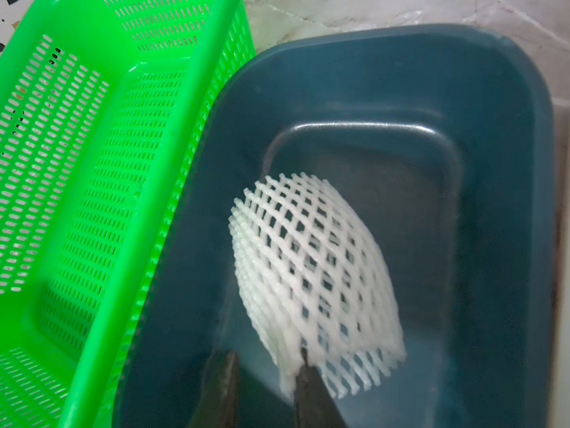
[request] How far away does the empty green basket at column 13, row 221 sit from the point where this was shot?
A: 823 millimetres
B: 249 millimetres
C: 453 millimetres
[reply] B: 249 millimetres
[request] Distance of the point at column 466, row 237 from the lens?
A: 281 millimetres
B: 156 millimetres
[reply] B: 156 millimetres
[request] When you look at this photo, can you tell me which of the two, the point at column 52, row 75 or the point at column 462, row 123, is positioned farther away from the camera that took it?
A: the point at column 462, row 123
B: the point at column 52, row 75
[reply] B: the point at column 52, row 75
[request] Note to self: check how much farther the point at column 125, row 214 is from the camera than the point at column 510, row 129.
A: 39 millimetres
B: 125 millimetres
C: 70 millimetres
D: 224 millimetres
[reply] B: 125 millimetres
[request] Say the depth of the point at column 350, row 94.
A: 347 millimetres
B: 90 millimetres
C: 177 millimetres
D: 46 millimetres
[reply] C: 177 millimetres
